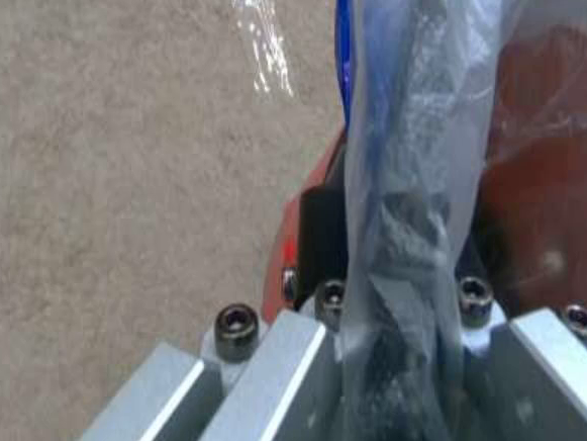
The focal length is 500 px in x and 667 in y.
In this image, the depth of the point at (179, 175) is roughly 0.451 m.
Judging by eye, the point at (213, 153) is 0.461 m from the camera.
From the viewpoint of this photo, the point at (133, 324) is 0.414 m away.
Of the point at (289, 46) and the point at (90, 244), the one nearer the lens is the point at (90, 244).
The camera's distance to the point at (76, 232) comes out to 0.426 m.
